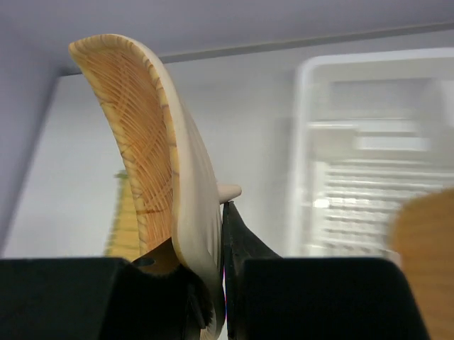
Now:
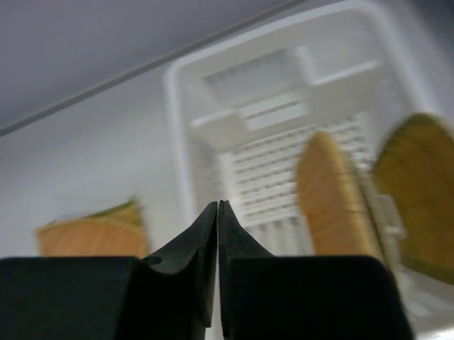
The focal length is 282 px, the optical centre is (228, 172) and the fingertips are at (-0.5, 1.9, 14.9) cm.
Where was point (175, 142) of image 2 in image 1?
[297, 140]
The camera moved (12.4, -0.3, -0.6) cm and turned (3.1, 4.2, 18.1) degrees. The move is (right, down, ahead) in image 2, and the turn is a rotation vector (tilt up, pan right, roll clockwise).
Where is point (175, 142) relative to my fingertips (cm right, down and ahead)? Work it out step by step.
In image 1: (297, 140)
Lens distortion: small
Corrected for the turn = (297, 140) rotated by (-3.1, -4.2, -18.1) degrees = (265, 139)
Disparity in x = 265 - 175 = 90 px
Pixels from centre = 265 - 228 = 37 px
Depth = (focal length * move right - pixels from centre * move ahead) / disparity = (282 * 12.4 - 37 * (-0.6)) / 90 = (3496.8 - (-22.2)) / 90 = 3519 / 90 = 39.1 cm
Right of the camera = (x - centre x) * depth / focal length = (175 - 228) * 39.1 / 282 = -7.3 cm
Down from the camera = (y - centre y) * depth / focal length = (142 - 172) * 39.1 / 282 = -4.2 cm
From the fingertips = (right, down, depth) - fingertips = (-7.3, -4.2, 39.1) - (-0.5, 1.9, 14.9) = (-6.8, -6.1, 24.2) cm
Between the fingers? no
